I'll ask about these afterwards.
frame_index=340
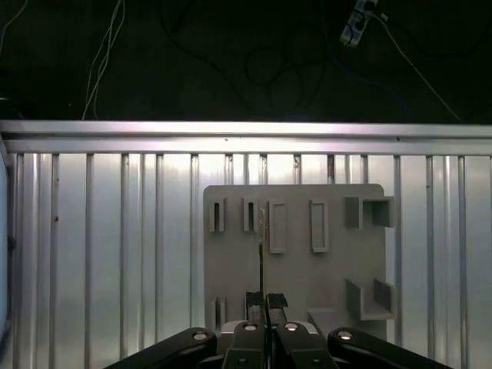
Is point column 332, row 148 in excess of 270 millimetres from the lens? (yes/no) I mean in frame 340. Yes
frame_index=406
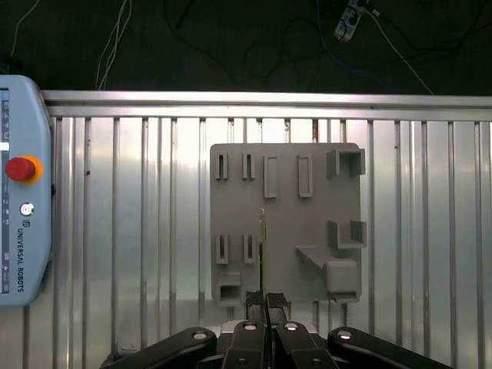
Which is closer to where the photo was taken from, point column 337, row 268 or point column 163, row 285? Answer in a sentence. Point column 337, row 268 and point column 163, row 285 differ in depth, and the closer of them is point column 337, row 268.
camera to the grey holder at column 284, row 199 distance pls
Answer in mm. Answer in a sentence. The grey holder at column 284, row 199 appears at a camera distance of 419 millimetres.
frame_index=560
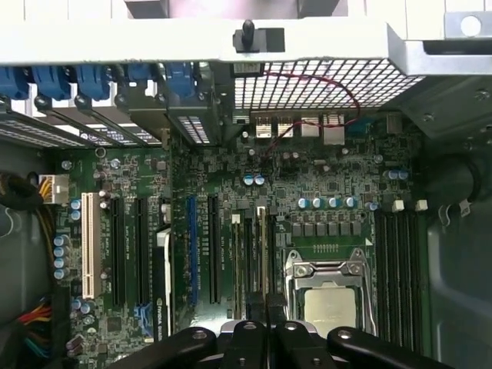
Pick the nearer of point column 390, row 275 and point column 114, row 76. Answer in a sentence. Of point column 390, row 275 and point column 114, row 76, nearest the camera position is point column 114, row 76.
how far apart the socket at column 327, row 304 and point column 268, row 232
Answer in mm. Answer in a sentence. In the real scene, the socket at column 327, row 304 and point column 268, row 232 are separated by 77 millimetres, point to point.
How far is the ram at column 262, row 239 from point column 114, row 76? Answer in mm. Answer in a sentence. The direct distance between the ram at column 262, row 239 and point column 114, row 76 works out to 167 millimetres.
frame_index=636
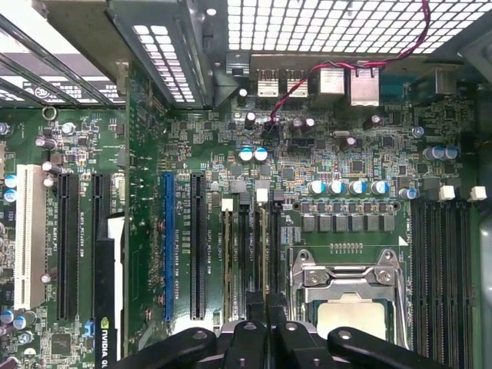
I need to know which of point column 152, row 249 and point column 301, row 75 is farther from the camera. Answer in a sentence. Of point column 152, row 249 and point column 301, row 75, the more distant from the viewpoint is point column 301, row 75.
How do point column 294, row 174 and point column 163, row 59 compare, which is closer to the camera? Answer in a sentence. Of the two, point column 294, row 174 and point column 163, row 59, the one nearest the camera is point column 163, row 59.
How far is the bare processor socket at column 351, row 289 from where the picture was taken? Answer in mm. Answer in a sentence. The depth at the bare processor socket at column 351, row 289 is 192 millimetres.
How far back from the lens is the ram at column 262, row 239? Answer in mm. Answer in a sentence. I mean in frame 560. The depth at the ram at column 262, row 239 is 259 millimetres.
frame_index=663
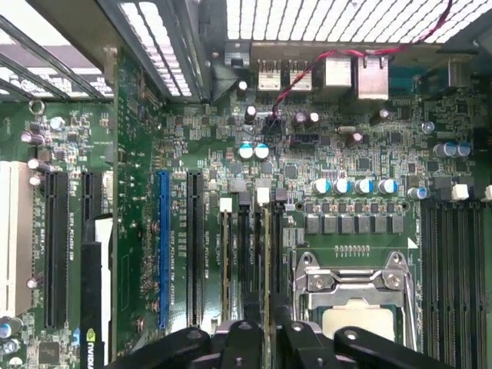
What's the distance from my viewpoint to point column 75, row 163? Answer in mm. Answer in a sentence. The estimated depth of point column 75, row 163 from the camera is 183 millimetres.
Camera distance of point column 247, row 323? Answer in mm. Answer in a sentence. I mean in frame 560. The camera is separated from point column 247, row 323 by 116 millimetres.
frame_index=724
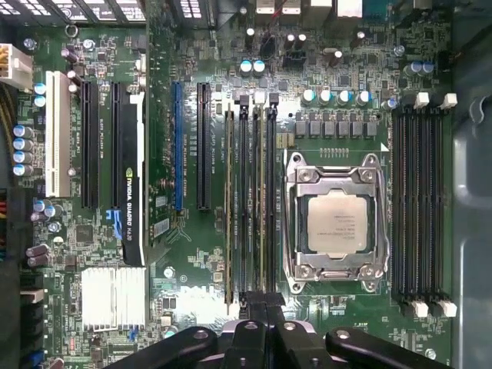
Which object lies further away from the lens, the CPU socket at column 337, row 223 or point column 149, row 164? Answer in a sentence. Out of the CPU socket at column 337, row 223 and point column 149, row 164, the one further from the camera is the CPU socket at column 337, row 223.
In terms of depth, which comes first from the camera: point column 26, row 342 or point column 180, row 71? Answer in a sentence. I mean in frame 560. Looking at point column 26, row 342 and point column 180, row 71, what sits nearer the lens is point column 180, row 71.
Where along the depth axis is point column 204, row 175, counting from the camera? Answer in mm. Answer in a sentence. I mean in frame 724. Looking through the camera, point column 204, row 175 is about 219 millimetres away.
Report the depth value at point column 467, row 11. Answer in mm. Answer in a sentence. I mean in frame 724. As far as I can tell, point column 467, row 11 is 211 millimetres from the camera.
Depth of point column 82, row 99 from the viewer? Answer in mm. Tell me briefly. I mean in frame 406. The depth at point column 82, row 99 is 420 millimetres.
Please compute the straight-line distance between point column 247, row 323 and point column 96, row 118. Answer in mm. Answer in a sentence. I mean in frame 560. The distance of point column 247, row 323 from point column 96, row 118 is about 136 millimetres.
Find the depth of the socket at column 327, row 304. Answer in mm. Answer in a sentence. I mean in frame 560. As far as I can tell, the socket at column 327, row 304 is 255 millimetres from the camera.
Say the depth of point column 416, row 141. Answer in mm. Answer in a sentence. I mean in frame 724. In camera coordinates, point column 416, row 141 has a depth of 226 millimetres.
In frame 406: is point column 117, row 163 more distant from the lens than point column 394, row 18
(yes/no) No
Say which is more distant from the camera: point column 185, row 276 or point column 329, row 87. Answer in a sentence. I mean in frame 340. As for point column 185, row 276 and point column 329, row 87, the farther away is point column 329, row 87.
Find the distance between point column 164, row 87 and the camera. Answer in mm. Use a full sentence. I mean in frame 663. The distance between the camera and point column 164, row 87 comes out to 161 millimetres.
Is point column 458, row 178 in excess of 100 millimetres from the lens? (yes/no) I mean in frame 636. Yes
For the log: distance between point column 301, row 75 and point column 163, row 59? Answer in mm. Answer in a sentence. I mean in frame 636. The straight-line distance between point column 301, row 75 and point column 163, row 59 is 91 millimetres.
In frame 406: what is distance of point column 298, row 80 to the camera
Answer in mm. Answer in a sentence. Along the camera's viewing axis, point column 298, row 80 is 1275 millimetres out.
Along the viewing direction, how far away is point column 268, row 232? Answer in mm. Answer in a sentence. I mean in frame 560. The range from the camera to point column 268, row 232 is 261 millimetres.
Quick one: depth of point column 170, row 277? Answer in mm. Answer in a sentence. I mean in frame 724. Measured from the camera, point column 170, row 277 is 221 millimetres away.
